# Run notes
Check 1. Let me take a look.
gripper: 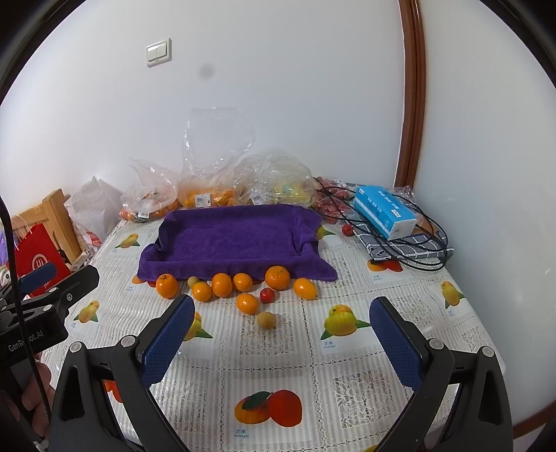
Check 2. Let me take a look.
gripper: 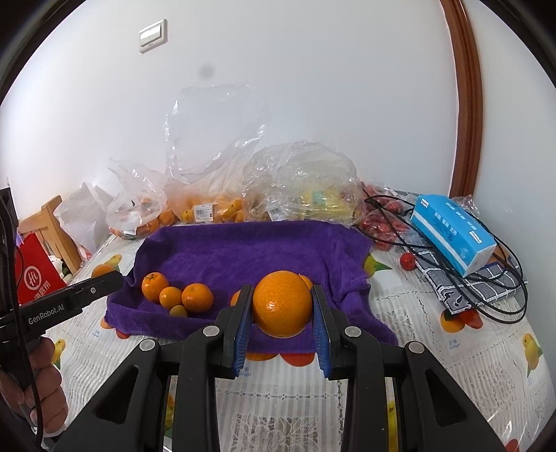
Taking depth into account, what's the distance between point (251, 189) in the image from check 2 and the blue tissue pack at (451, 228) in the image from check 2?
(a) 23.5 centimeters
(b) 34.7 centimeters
b
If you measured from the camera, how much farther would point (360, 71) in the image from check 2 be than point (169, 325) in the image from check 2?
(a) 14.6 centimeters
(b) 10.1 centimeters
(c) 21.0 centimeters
a
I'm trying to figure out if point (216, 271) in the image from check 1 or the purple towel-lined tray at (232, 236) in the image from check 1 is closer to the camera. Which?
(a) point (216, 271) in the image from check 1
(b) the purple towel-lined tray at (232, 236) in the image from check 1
a
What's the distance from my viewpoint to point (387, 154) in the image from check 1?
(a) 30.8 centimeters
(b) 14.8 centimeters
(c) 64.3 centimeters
c
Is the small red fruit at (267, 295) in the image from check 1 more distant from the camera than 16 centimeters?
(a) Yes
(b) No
a
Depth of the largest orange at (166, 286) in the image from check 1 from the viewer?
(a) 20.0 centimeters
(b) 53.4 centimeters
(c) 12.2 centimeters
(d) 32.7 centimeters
d
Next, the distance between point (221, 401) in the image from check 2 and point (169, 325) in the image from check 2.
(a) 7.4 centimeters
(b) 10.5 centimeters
b
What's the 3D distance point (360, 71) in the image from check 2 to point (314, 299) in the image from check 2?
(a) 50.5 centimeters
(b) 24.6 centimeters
a
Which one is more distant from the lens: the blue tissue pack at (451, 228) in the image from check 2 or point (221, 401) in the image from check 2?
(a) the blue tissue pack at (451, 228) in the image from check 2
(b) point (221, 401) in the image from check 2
a
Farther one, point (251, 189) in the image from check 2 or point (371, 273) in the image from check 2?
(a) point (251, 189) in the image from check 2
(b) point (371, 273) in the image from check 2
a
